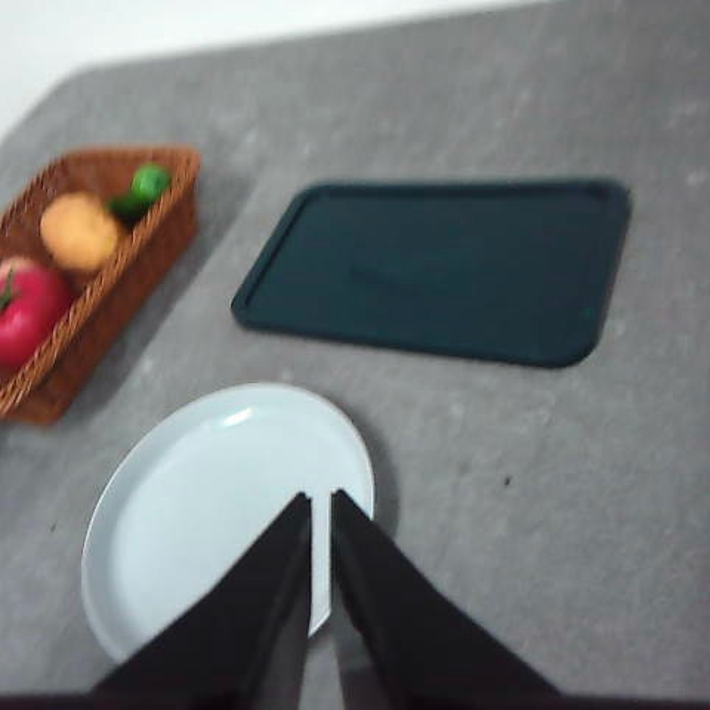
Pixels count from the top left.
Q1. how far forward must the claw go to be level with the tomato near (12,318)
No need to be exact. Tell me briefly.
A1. Around 0.37m forward.

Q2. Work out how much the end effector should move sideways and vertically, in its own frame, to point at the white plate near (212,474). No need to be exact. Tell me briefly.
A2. Move 0.07m left and 0.16m down.

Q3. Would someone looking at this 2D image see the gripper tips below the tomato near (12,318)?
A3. Yes.

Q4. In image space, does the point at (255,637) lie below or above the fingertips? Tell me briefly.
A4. The point at (255,637) appears below the fingertips in the image.

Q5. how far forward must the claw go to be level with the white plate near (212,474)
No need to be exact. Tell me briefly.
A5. Around 0.27m forward.

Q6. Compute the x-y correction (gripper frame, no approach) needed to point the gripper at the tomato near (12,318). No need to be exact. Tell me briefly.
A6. Move the gripper 0.23m left and 0.08m down.

